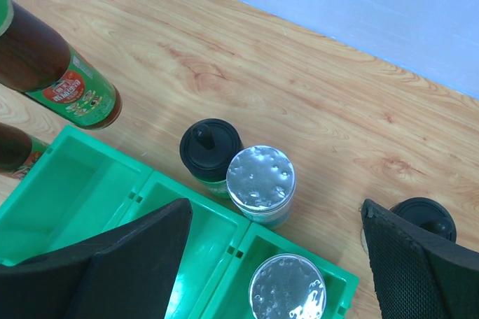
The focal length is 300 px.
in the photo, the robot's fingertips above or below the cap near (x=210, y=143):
below
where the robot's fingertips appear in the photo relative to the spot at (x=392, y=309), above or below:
above
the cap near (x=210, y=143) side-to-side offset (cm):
left: 6
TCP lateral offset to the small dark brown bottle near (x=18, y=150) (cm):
left: 28
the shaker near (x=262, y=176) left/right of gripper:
left
